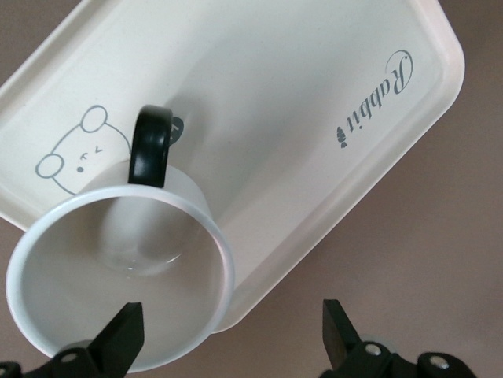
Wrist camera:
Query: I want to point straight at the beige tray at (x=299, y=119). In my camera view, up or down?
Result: Looks like up.
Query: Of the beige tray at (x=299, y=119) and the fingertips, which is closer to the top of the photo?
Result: The beige tray at (x=299, y=119) is closer to the top edge than the fingertips.
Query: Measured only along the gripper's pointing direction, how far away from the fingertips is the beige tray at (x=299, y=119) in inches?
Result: Around 2.8 inches forward.
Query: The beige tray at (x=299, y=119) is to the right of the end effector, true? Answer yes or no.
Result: yes
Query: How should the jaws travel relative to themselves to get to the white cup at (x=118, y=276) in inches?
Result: 3.3 inches to the left, 0.0 inches up and 1.8 inches forward in the hand's frame.
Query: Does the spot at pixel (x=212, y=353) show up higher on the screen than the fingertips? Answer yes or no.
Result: No.
